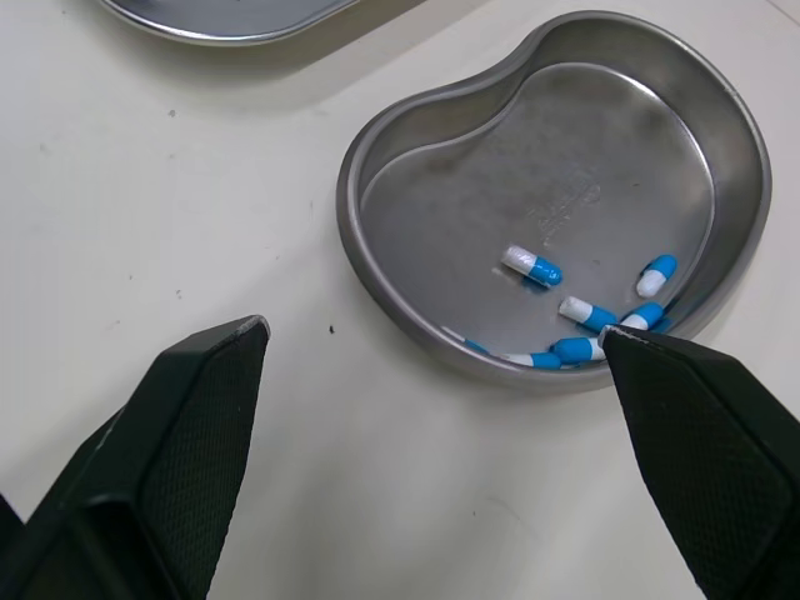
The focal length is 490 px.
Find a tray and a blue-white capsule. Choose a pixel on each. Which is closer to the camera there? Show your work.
Tray: pixel (604, 153), depth ≈ 18.9 cm
Blue-white capsule: pixel (518, 259), depth ≈ 16.2 cm
Comparison: 16.2 < 18.9
Closer to the camera: blue-white capsule
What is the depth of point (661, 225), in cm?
18.3
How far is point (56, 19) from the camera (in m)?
0.17
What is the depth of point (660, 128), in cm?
19.9
